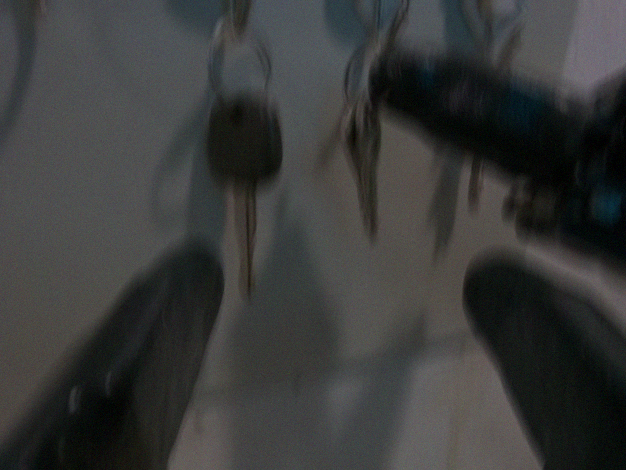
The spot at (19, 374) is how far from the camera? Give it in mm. 159 mm.
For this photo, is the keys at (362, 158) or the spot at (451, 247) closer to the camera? The keys at (362, 158).
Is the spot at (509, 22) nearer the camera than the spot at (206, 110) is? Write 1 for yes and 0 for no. 0
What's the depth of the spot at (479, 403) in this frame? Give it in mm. 280 mm.
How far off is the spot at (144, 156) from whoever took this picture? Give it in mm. 149 mm.
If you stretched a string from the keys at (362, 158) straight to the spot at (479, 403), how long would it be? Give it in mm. 215 mm.
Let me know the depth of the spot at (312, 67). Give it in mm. 161 mm.
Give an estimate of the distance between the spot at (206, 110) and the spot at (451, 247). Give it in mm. 144 mm.
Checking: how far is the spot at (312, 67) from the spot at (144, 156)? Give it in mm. 74 mm.
